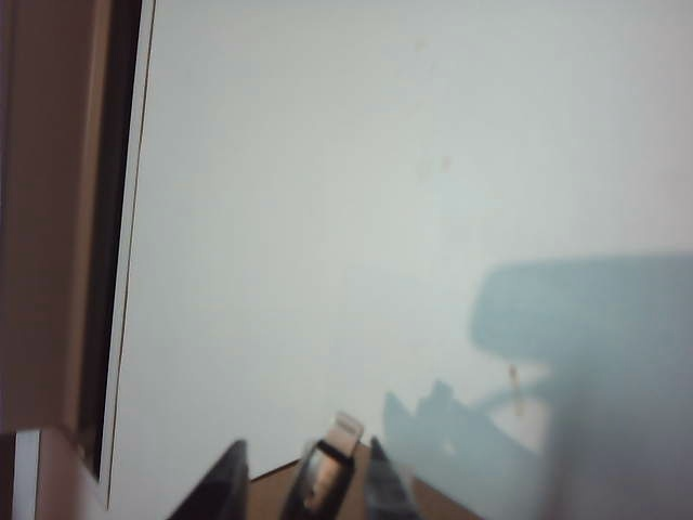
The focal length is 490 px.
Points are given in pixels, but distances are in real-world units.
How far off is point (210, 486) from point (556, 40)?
0.127 m

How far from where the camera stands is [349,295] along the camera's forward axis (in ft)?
0.577

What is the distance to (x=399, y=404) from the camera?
0.525 ft

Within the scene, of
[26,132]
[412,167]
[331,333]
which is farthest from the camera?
[26,132]

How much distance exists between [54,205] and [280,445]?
0.903 feet

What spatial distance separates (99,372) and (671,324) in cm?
34.8

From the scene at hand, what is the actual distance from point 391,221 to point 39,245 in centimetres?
31.6

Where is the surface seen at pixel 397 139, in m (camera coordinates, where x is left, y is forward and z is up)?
(-0.014, 0.161, 0.040)

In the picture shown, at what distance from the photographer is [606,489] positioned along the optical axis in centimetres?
11.7

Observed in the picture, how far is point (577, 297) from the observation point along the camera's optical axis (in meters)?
0.122

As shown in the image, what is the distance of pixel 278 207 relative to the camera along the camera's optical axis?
0.668ft

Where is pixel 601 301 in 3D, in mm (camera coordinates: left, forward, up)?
(-59, 118, -10)

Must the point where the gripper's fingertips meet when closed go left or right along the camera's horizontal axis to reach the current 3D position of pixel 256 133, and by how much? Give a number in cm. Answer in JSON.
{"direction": "left", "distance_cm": 3.4}

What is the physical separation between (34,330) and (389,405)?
0.330 metres

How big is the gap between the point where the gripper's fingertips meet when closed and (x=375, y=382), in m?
0.074

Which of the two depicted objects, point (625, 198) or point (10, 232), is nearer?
point (625, 198)

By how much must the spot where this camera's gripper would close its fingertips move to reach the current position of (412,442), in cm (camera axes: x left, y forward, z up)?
(-2.7, 6.2, -2.0)

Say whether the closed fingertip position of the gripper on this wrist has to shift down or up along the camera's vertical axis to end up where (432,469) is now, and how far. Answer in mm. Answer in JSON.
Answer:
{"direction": "down", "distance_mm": 26}

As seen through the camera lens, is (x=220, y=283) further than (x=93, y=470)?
No

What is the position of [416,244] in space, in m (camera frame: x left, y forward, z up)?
(-0.019, 0.156, 0.005)

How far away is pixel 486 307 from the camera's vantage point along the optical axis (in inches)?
5.45

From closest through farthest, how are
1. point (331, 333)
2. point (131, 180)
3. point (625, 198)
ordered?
point (625, 198) < point (331, 333) < point (131, 180)

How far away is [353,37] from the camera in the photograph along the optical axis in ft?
0.572

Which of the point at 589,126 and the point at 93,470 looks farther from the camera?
the point at 93,470

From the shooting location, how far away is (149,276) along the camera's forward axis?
11.31 inches

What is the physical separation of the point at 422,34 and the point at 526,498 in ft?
0.452

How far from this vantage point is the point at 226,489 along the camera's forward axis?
8.0 centimetres
